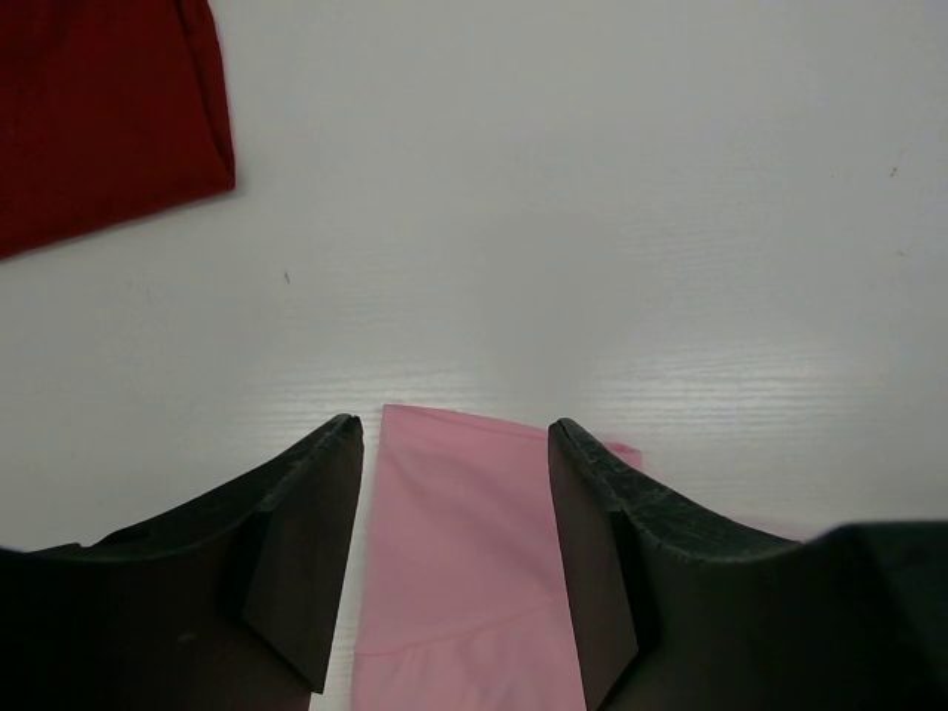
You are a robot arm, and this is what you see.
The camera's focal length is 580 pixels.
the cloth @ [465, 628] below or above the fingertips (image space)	below
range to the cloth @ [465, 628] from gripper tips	195 millimetres
